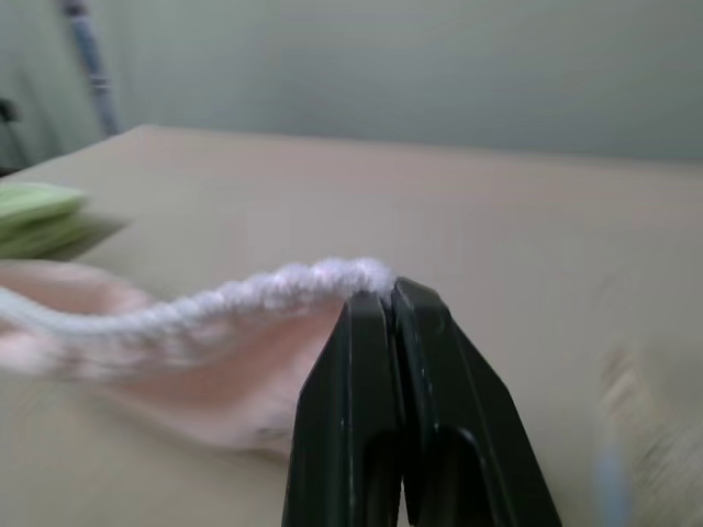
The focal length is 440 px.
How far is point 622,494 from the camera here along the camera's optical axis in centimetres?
21.2

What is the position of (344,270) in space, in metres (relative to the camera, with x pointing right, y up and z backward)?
(-0.001, -0.002, -0.103)

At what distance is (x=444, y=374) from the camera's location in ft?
0.211

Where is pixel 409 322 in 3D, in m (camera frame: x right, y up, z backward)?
(0.011, -0.011, -0.076)

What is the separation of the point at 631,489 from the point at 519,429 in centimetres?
21.4

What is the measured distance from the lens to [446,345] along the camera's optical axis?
7.0 cm

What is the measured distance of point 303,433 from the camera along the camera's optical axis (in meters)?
0.061

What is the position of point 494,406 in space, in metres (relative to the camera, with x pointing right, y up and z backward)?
(0.021, -0.021, -0.062)

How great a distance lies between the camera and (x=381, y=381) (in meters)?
0.063

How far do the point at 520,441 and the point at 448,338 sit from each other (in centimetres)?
1.9

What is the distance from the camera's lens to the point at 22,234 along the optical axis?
0.437 m

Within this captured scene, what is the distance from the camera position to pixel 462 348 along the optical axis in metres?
0.070

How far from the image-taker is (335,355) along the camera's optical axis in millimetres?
70

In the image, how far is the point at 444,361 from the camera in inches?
2.61
